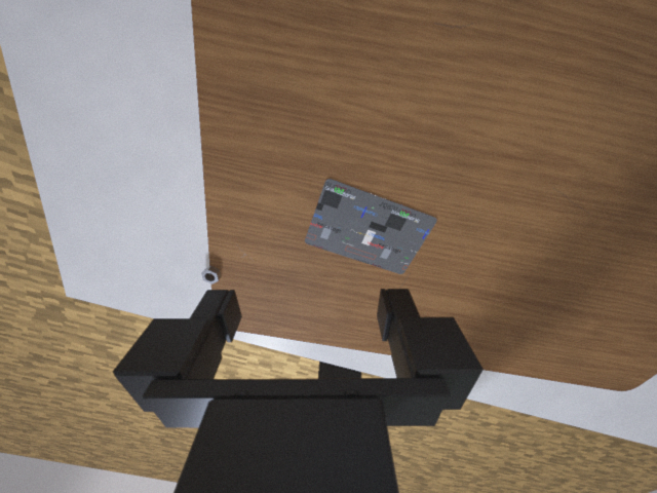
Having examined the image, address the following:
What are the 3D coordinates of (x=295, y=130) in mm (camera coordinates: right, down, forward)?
(-21, -72, 151)

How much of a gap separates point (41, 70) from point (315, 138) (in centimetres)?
16.3

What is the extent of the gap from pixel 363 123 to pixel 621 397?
0.419 meters

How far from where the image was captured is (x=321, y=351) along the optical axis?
256 mm

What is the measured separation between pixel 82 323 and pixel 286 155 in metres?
2.302

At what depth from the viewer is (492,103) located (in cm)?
14.0

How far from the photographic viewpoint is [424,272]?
20.0cm

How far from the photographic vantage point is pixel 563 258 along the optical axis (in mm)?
188

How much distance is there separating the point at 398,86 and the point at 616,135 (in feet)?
0.443

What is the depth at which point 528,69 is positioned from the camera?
0.431ft

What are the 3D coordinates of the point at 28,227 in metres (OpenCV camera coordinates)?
(-1.603, -0.101, 1.293)

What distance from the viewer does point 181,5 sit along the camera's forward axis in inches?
4.90

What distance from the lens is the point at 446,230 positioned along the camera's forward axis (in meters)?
0.181

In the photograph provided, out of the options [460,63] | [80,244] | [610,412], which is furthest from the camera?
[610,412]

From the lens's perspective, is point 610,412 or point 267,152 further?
point 610,412

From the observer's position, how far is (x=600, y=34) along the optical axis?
0.123m

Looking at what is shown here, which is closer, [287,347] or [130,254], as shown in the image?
[130,254]
